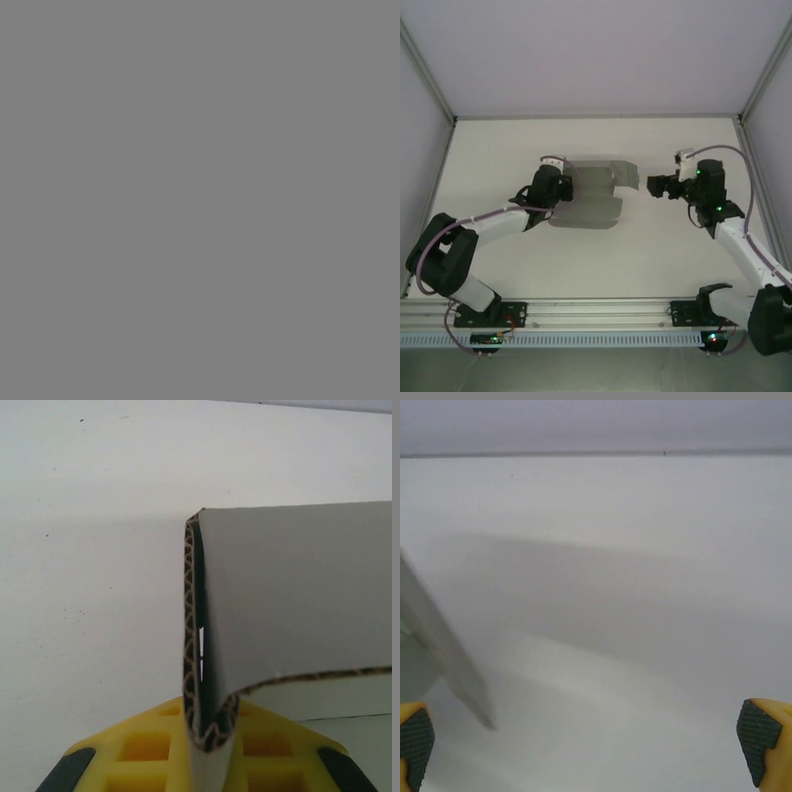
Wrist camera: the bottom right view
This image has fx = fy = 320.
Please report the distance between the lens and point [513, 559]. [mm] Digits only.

404

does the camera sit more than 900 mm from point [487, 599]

no

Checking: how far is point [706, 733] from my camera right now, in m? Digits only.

0.246

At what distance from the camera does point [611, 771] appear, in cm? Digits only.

24.5

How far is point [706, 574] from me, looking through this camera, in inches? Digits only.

12.9

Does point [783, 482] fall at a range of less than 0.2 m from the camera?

no

